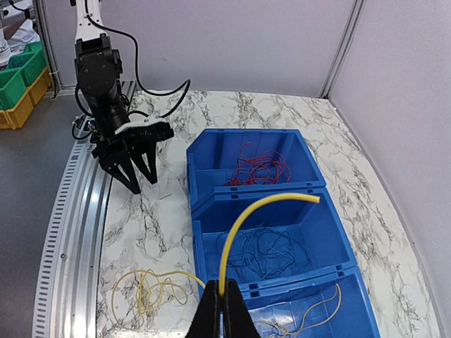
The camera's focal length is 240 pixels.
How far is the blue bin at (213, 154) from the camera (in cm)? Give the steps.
Actual size ≈ 24.2 cm
Edge pixels: (187, 172), (308, 149)
Apparent size = √((308 - 187)² + (172 - 149)²) = 123 px
Depth = focal length · actual size / apparent size = 240 · 24.2 / 123 = 47.2 cm
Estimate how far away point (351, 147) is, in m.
0.67
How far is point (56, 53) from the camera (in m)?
0.63
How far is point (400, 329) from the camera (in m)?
0.33
